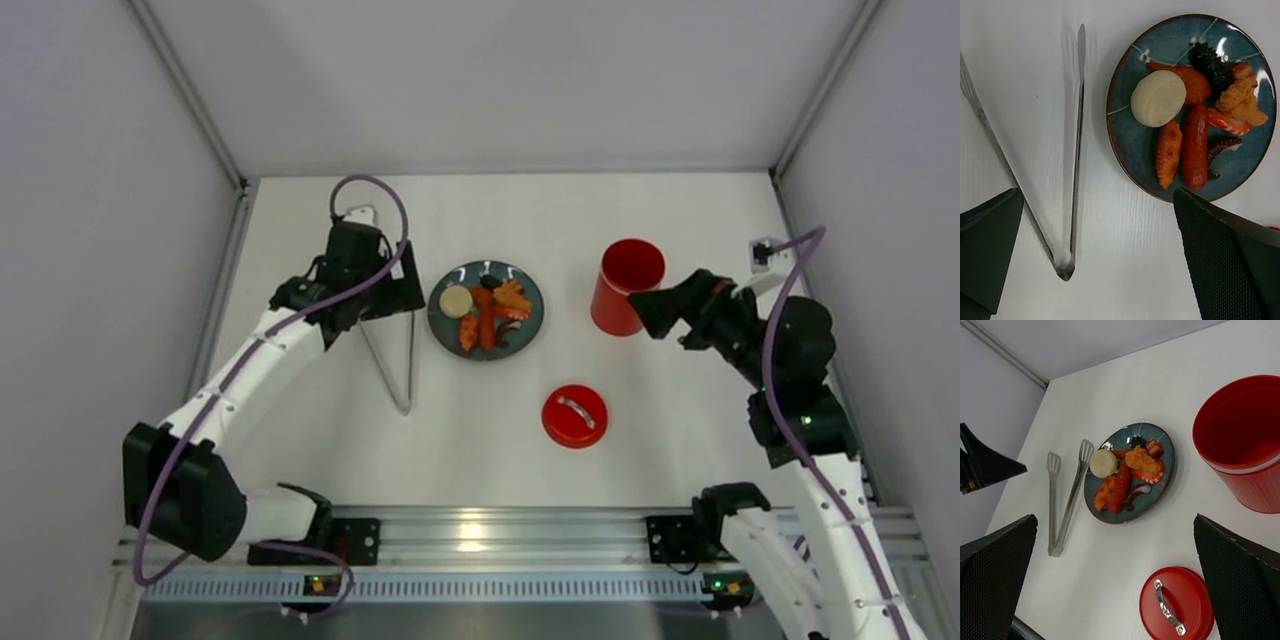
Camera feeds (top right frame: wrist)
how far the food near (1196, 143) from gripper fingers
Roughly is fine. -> 18 cm
